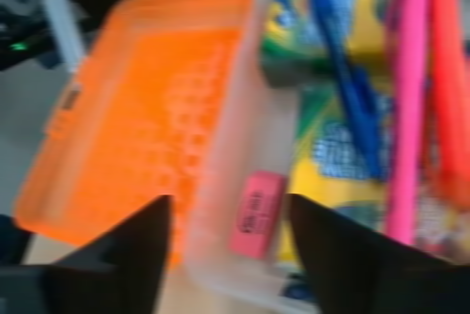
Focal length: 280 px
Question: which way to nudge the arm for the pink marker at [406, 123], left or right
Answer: My answer: right.

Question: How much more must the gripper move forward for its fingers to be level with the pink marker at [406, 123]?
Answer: Estimated 15 millimeters.

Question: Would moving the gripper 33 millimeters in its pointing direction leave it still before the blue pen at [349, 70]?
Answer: Yes

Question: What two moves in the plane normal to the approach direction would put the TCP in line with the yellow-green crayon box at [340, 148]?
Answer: Translate 50 millimeters right and 14 millimeters up.

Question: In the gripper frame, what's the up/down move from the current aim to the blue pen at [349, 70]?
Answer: Around 47 millimeters up, I think.

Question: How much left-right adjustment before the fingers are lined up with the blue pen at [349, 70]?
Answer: 58 millimeters right.

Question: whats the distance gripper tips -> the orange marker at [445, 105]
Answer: The gap is 90 millimeters.

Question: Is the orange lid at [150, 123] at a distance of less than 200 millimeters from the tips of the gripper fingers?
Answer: Yes

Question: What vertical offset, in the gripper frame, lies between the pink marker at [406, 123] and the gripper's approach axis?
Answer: The pink marker at [406, 123] is 29 millimeters up.

